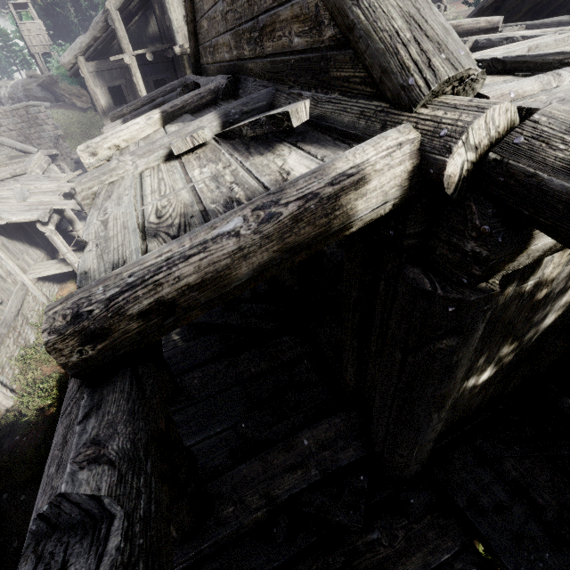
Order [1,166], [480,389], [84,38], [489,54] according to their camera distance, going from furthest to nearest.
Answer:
[1,166]
[84,38]
[489,54]
[480,389]

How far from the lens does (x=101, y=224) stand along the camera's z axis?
2113 mm

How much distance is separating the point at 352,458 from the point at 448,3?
238 ft

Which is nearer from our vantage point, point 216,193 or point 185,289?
point 185,289

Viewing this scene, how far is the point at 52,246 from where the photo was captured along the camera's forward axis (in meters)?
14.9

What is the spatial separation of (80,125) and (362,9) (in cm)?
4286

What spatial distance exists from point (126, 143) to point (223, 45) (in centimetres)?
234

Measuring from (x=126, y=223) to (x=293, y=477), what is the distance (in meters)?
2.82

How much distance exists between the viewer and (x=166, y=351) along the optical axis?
180 inches

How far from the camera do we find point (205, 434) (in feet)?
11.5

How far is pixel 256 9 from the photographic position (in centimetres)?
309

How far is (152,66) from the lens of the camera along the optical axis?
15.6m

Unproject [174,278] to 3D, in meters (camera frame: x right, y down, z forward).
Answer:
(-0.52, -0.03, 1.33)

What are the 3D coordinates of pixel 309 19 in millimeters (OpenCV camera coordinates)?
(192, -2088, 2238)

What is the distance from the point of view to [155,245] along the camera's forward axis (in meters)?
1.75

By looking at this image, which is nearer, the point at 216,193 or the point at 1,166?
the point at 216,193

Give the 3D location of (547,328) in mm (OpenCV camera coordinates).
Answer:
(2331, 384, 2533)

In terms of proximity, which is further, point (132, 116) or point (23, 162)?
point (23, 162)

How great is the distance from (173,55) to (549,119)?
17.6 m

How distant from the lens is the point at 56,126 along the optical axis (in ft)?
75.7

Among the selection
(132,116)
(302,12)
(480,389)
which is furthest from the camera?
(132,116)

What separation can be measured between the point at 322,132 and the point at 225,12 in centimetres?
340

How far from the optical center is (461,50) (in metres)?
1.47
